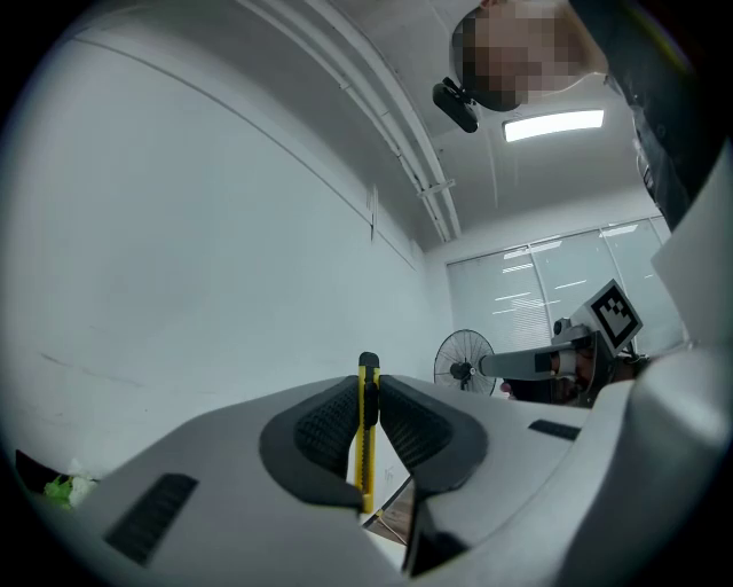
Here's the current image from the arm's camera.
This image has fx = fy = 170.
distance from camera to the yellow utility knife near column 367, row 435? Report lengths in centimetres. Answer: It's about 9.3 centimetres away.
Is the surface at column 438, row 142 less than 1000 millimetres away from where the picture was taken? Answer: No
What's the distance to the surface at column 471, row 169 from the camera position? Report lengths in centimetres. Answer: It's about 195.8 centimetres away.
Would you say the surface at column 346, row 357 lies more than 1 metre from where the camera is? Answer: No
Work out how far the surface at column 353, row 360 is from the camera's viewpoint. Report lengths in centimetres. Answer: I'd estimate 84.9 centimetres.
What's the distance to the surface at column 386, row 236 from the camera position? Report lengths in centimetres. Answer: Its depth is about 145.0 centimetres.
